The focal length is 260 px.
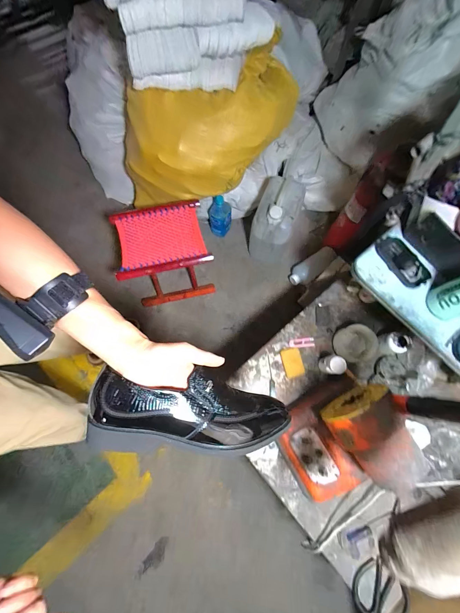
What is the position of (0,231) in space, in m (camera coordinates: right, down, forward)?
(-0.223, -0.073, 0.248)

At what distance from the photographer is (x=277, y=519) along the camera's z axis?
843 millimetres

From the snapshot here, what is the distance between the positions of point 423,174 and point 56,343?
33.05 inches

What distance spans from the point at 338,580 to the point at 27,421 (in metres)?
1.12

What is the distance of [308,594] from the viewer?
2.825 ft

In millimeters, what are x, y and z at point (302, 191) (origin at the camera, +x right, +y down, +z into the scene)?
(271, -432, 965)

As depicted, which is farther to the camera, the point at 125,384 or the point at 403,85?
the point at 403,85

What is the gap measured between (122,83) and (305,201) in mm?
833

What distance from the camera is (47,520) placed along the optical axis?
0.87 meters

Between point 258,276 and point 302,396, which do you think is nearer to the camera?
point 302,396

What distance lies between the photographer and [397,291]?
1.708 ft

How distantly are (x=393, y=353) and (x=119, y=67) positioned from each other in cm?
130.1

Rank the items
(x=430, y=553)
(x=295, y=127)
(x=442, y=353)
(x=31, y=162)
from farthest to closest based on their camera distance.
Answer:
(x=31, y=162)
(x=295, y=127)
(x=442, y=353)
(x=430, y=553)

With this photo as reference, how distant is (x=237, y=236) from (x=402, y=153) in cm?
70.4

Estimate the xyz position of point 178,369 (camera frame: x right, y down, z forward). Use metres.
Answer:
(-0.064, 0.078, 0.318)

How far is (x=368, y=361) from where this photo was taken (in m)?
0.66

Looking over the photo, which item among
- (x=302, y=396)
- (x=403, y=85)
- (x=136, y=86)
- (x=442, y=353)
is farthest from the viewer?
(x=403, y=85)

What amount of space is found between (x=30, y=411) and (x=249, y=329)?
761 millimetres

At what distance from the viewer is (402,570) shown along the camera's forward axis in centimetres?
24.9

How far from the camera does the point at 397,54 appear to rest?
785 millimetres

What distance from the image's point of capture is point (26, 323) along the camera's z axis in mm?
258

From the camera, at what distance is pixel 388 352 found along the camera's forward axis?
0.65 metres

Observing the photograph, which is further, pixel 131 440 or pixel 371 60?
pixel 371 60
